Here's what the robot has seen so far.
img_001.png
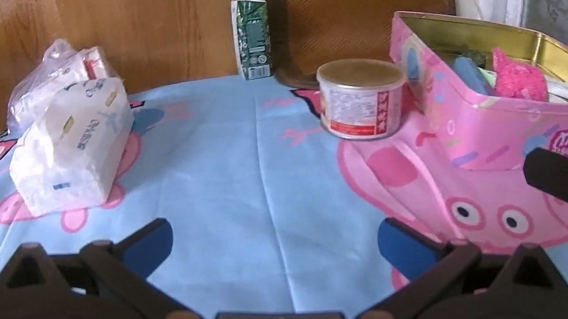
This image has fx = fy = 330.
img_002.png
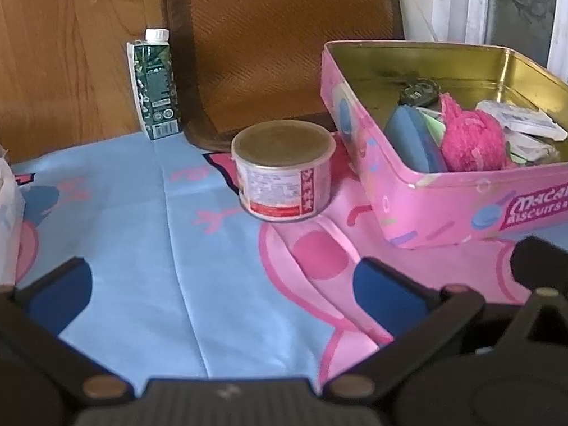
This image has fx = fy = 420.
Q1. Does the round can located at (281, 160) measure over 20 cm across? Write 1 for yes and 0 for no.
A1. 0

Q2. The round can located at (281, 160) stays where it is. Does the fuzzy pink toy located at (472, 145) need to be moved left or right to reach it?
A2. left

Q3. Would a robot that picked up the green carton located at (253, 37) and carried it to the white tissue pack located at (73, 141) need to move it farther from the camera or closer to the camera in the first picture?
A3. closer

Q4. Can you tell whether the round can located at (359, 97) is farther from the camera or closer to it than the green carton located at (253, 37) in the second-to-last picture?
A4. closer

